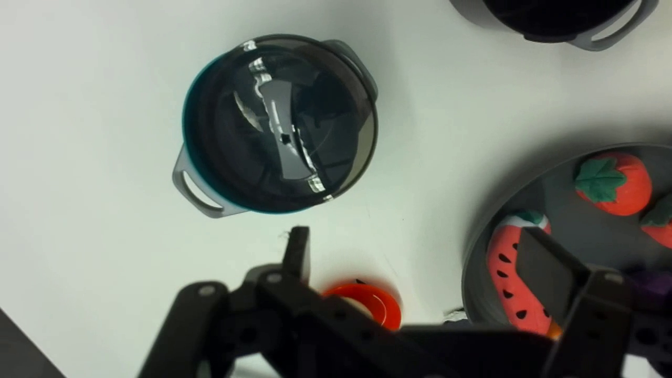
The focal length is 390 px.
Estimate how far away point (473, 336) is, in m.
0.093
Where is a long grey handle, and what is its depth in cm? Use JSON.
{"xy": [584, 42], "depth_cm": 23.6}
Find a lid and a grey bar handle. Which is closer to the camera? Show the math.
Lid: pixel (281, 121), depth ≈ 22.8 cm
Grey bar handle: pixel (229, 209), depth ≈ 27.1 cm
Compare the depths: 22.8 < 27.1
Closer: lid
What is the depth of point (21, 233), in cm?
36.7
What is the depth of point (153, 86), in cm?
31.2
